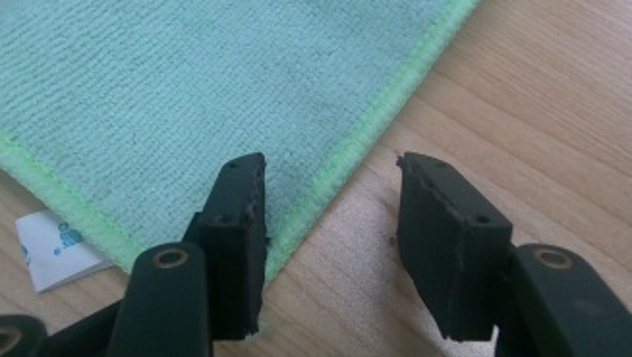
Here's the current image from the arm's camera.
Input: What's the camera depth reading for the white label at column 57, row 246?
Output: 11.1 cm.
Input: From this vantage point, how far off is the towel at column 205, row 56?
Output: 11.7 cm.
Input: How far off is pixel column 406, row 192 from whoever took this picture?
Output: 8.9 cm.
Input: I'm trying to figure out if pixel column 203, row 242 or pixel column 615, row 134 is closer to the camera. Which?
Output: Pixel column 203, row 242.
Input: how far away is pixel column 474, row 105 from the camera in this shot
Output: 12.6 cm.
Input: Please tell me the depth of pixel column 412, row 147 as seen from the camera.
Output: 12.1 cm.
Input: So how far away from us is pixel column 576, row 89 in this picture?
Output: 12.8 cm.
